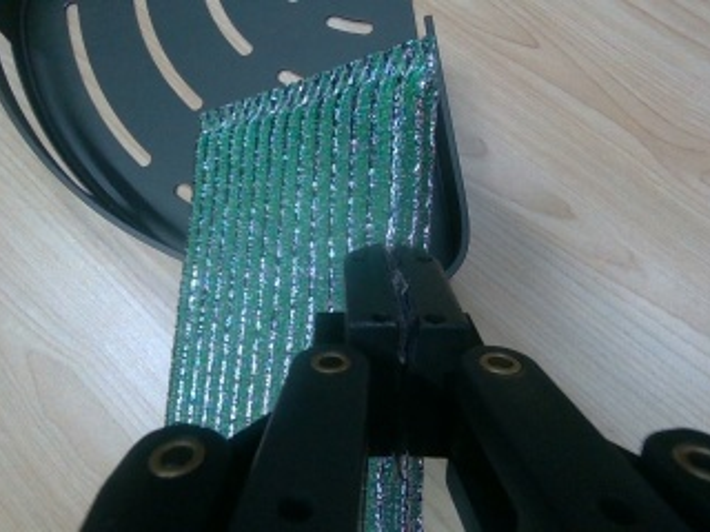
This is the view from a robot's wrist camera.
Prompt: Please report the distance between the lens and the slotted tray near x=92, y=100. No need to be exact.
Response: 257 millimetres

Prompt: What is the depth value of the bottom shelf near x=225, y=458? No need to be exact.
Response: The camera can't see the bottom shelf from here.

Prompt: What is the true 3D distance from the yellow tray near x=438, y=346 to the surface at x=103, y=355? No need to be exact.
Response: I'd need a view that shows the yellow tray, and this one doesn't.

